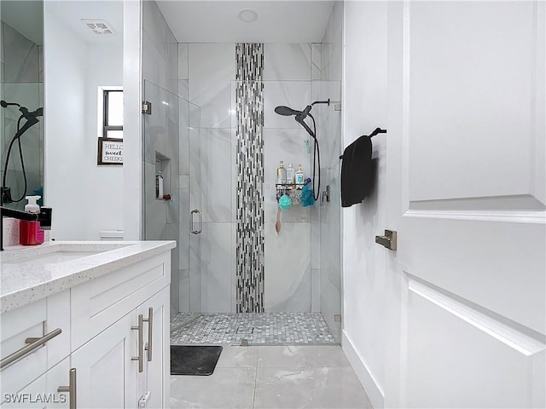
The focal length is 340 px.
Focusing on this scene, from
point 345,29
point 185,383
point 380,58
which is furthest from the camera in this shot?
point 345,29

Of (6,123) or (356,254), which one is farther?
(356,254)

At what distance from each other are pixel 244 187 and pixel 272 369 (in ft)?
5.56

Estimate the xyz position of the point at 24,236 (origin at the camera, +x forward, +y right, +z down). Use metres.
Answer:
(1.37, -1.01, 0.13)

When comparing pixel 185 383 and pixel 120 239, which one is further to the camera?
pixel 120 239

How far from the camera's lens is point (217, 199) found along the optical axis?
3285mm

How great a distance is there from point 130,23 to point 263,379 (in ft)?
8.29

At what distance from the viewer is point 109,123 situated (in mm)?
3098

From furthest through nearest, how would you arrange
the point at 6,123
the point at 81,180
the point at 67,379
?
the point at 81,180 → the point at 6,123 → the point at 67,379

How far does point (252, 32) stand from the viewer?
3.11 metres

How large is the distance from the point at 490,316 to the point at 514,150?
299mm

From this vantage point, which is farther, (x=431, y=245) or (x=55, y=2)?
(x=55, y=2)

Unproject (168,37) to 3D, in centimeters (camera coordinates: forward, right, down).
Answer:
(302, -93, -149)

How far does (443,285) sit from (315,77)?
290 cm

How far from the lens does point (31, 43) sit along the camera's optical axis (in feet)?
5.20

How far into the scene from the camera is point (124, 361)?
3.51ft

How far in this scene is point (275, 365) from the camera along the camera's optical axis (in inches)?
86.0

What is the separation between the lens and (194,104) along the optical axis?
324cm

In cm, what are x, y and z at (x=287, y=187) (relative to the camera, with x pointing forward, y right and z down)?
(321, 13, -17)

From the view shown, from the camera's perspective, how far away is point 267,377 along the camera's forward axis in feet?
6.67

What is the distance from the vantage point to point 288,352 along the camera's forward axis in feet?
7.79

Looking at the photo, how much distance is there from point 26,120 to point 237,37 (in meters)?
2.22

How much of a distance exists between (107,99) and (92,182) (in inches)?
30.3
